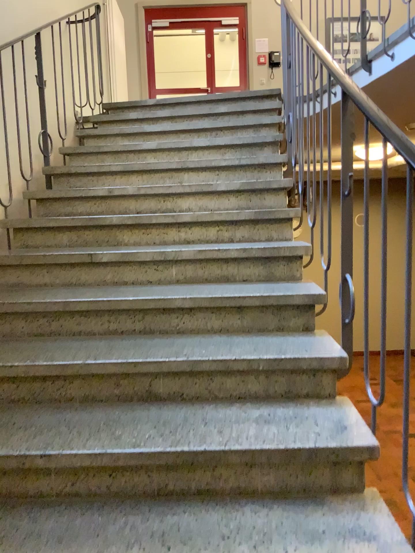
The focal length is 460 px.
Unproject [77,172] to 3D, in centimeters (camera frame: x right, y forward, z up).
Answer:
(-85, 304, 64)

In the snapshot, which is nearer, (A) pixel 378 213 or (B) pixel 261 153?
(A) pixel 378 213

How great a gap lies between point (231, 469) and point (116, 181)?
2.01 metres

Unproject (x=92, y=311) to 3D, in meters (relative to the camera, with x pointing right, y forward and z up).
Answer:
(-0.48, 1.96, -0.17)

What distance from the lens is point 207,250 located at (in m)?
2.16

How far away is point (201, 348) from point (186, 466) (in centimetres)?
46

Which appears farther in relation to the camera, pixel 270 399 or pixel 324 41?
pixel 324 41

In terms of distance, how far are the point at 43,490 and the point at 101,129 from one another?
2.97 meters

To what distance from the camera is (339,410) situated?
4.98 feet

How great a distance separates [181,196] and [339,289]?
4.24 feet

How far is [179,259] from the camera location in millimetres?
2197

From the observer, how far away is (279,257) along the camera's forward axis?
215 cm

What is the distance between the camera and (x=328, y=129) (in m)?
1.80

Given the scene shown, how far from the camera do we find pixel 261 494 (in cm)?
135

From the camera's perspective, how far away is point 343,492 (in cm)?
134

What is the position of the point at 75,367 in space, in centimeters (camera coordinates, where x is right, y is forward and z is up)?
(-46, 162, -34)

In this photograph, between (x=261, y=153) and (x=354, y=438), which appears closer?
(x=354, y=438)

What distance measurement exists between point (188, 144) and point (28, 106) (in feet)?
3.58

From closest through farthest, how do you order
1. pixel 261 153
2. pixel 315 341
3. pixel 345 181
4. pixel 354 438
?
1. pixel 354 438
2. pixel 345 181
3. pixel 315 341
4. pixel 261 153

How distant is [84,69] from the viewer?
396 centimetres

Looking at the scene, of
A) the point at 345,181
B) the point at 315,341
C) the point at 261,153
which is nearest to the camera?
the point at 345,181

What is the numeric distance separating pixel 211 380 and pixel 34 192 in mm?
1850

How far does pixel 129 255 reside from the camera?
88.7 inches
